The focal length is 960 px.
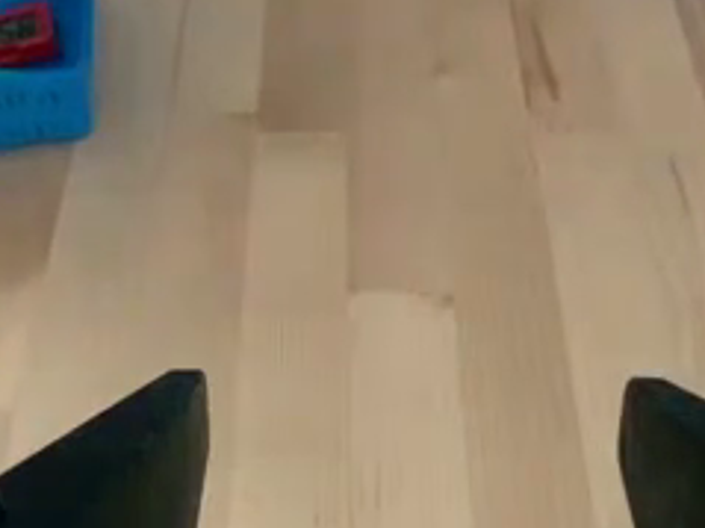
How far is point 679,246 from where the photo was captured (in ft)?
1.466

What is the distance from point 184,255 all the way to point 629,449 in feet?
1.176

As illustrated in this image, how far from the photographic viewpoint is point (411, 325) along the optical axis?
0.422 meters

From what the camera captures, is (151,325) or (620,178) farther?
(620,178)

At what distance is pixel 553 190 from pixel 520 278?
5.7 cm

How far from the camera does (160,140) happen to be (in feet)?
1.598

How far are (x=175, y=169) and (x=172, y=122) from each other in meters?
0.032

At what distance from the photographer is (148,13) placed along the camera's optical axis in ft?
1.789

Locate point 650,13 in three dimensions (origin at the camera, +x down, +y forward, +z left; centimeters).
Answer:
(-14.2, 54.5, -16.9)

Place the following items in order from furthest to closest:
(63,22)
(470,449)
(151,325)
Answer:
(63,22), (151,325), (470,449)

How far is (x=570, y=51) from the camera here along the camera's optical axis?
525 mm

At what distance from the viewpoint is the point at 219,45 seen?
0.529 meters

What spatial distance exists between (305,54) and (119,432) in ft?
1.498

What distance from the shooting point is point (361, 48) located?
0.527 metres

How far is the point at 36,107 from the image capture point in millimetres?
460

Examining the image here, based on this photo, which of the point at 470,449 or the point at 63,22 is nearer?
the point at 470,449

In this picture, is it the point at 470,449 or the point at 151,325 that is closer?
the point at 470,449

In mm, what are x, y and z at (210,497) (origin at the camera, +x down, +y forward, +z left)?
(92, 375, 56)

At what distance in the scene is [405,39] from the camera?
1.739 feet

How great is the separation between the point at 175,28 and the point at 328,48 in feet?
0.293

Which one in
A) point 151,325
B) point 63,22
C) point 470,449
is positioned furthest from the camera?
point 63,22

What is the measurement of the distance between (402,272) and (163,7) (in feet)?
0.755

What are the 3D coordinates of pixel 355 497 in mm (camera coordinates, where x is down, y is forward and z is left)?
(91, 376, -1)
